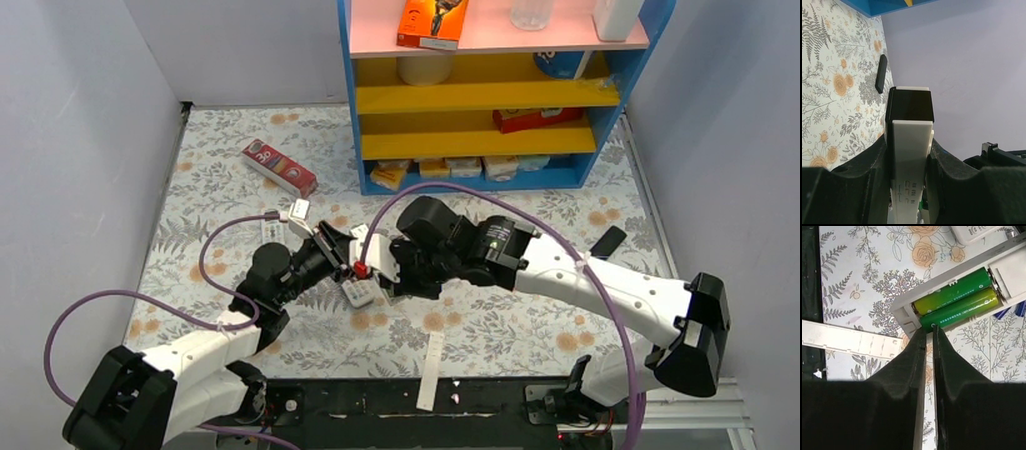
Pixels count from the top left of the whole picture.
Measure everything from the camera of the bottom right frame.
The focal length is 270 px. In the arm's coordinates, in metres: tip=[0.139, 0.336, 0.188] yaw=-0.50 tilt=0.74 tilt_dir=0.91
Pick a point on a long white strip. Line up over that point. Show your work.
Long white strip: at (836, 337)
Spot straight below the gripper: (910, 294)
Gap right in the image: about -0.087 m
Gap up in the image: about -0.049 m
Image right, in the arm's axes = (cos(yaw), sin(yaw)) = (cos(-0.50), sin(-0.50)) = (0.878, -0.479)
Image up, in the arm's axes = (-sin(yaw), cos(yaw)) = (0.479, 0.878)
Move = gap right * image right + gap up * image up = -0.087 * (0.878, -0.479) + (-0.049) * (0.479, 0.878) = (-0.100, -0.001) m
Target = tip + move = (0.139, 0.336) + (-0.100, -0.001) = (0.039, 0.335) m
Distance to move = sqrt((-0.100)^2 + (-0.001)^2) = 0.100 m
Already lined up (within 0.02 m)? 0.100 >= 0.02, so no
